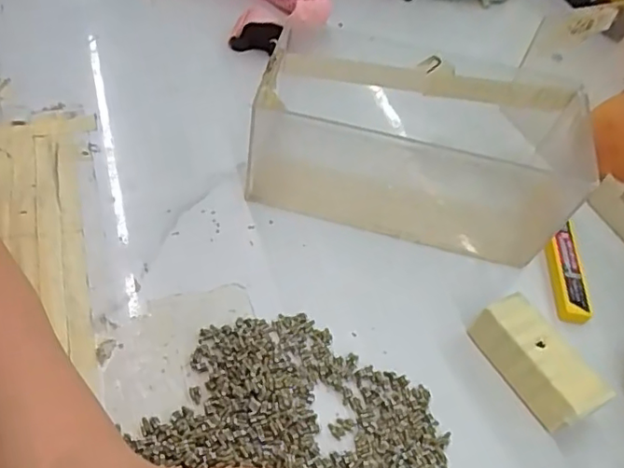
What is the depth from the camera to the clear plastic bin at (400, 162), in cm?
35.2
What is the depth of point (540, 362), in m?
0.275
